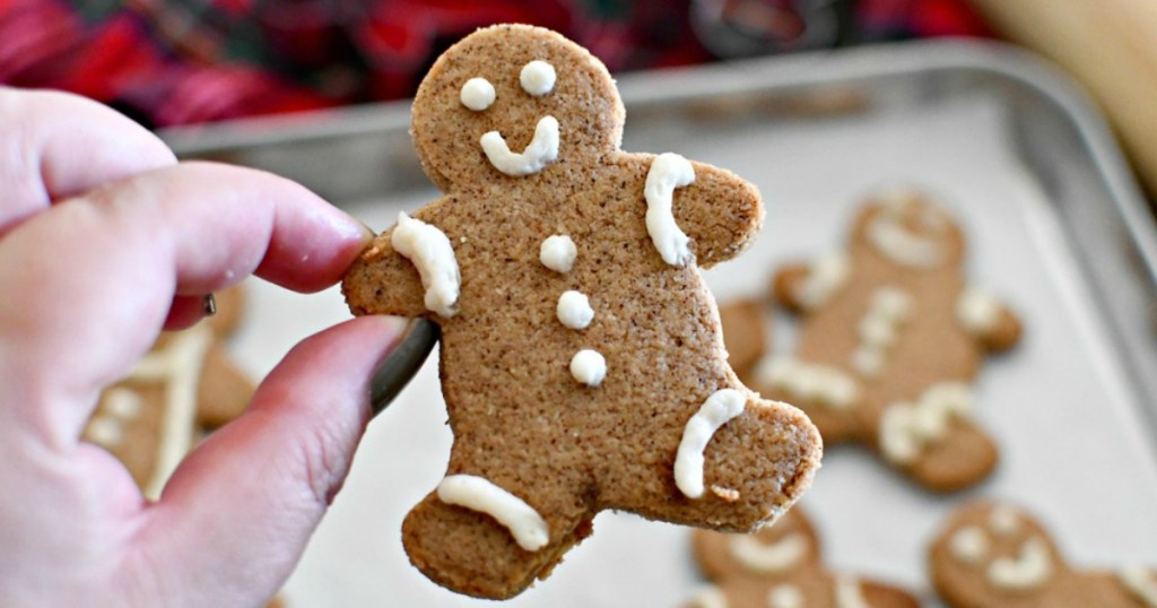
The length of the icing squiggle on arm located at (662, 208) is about 0.7 inches.
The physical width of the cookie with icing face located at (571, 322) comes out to 2.5 inches.
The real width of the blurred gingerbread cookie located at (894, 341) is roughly 2.8 inches.
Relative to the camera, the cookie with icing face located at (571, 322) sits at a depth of 10.3 inches.
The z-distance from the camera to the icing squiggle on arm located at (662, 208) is 10.4 inches.
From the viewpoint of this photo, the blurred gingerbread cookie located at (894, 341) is 17.5 inches away.
